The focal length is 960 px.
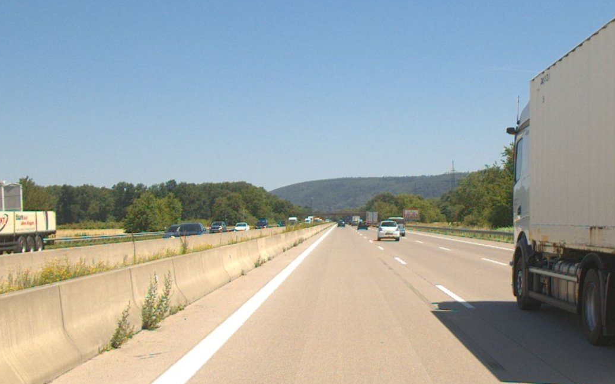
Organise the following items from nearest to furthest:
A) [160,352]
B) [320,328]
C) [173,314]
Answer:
[160,352]
[320,328]
[173,314]

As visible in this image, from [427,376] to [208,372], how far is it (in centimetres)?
221

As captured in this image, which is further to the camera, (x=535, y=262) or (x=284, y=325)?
(x=535, y=262)

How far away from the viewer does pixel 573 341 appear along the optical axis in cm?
1207

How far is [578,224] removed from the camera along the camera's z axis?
1291cm

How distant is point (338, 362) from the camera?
10.4 metres

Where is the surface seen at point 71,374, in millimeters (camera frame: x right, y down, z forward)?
(-2336, 1727, 9620)

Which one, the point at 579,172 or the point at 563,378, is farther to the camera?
the point at 579,172

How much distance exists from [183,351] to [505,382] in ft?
13.0

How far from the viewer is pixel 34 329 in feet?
30.5

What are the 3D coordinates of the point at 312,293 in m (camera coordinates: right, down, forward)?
(0.12, 2.05, 20.29)

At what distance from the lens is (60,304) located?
33.6ft

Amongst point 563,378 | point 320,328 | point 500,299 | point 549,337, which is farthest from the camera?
point 500,299

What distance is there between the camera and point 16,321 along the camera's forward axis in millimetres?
8822

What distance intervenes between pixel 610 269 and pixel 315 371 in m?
4.17

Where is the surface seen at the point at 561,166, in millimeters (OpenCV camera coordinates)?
(3752, -360, 13941)

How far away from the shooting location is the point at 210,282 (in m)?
20.8

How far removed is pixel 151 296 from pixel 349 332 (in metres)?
3.13

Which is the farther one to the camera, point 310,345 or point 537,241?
point 537,241

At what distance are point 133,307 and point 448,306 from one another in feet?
23.6

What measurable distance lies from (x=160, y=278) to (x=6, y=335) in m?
7.16

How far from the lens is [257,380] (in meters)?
9.16

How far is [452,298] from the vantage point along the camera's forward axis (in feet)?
62.4
